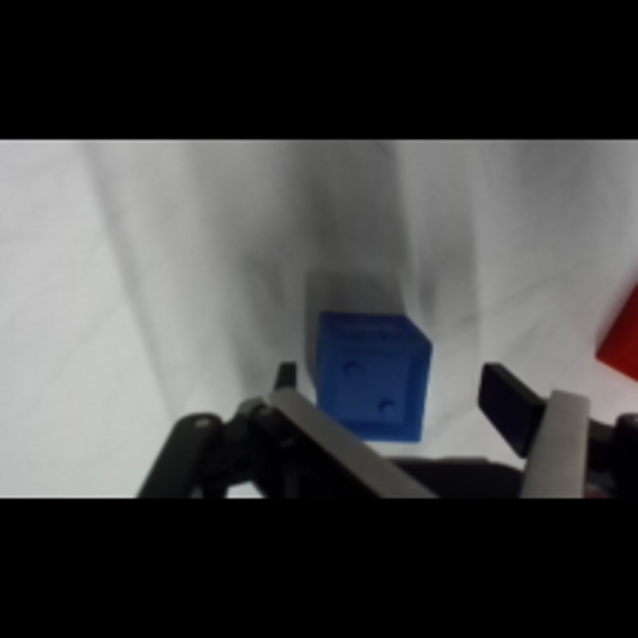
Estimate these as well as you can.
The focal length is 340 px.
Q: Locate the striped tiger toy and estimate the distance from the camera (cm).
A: The camera can't see the striped tiger toy from here.
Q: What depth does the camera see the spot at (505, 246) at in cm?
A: 20.4 cm
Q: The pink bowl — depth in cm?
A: I don't see any pink bowl in this image.
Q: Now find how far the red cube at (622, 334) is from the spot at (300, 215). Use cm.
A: 21.0 cm
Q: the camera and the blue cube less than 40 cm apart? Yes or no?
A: yes
